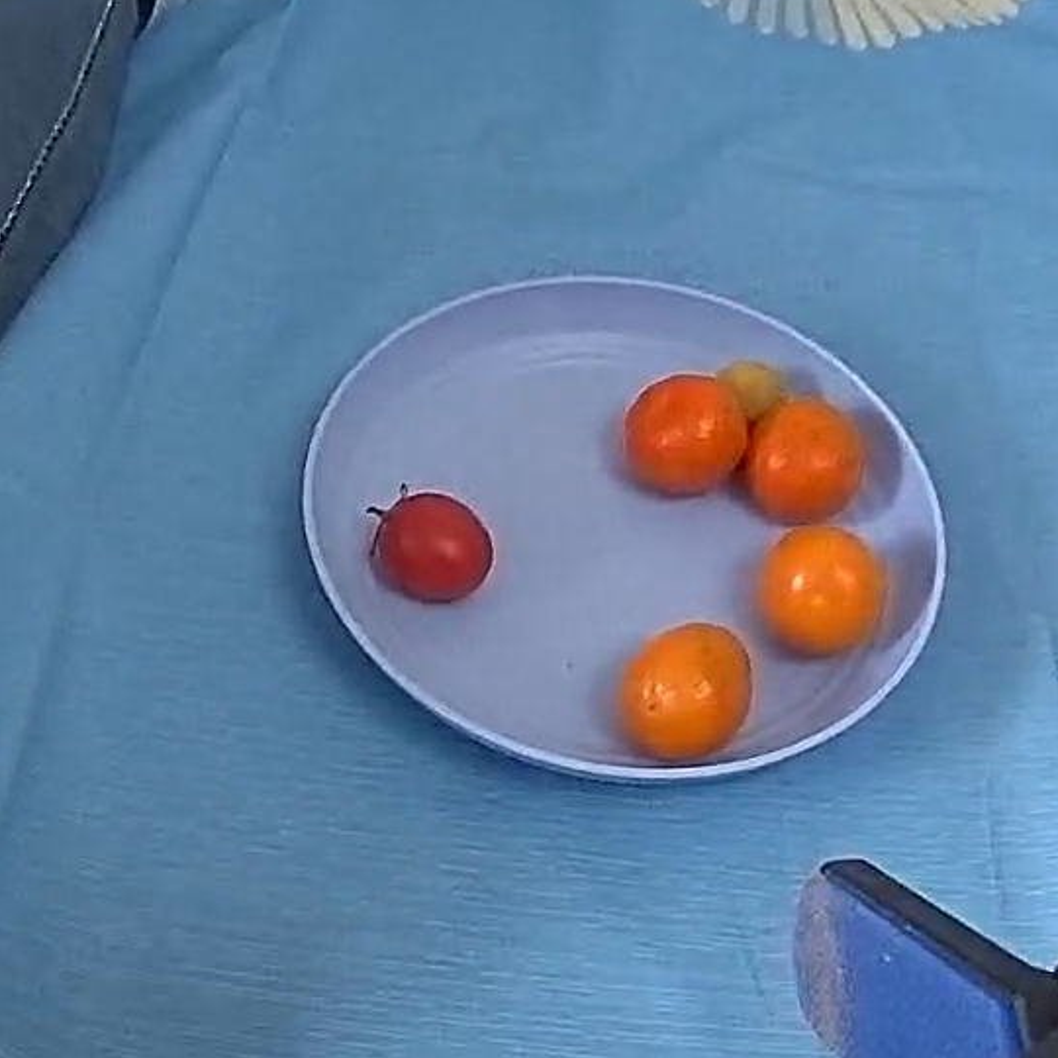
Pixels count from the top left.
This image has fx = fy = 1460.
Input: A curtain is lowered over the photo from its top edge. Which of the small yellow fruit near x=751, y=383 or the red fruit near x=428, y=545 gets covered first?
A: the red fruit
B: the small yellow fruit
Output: B
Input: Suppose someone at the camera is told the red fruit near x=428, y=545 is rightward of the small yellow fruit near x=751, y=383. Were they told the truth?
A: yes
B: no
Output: B
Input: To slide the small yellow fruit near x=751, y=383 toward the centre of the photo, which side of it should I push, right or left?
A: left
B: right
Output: B
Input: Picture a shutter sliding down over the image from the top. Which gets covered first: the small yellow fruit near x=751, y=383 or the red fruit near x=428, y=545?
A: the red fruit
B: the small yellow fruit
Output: B
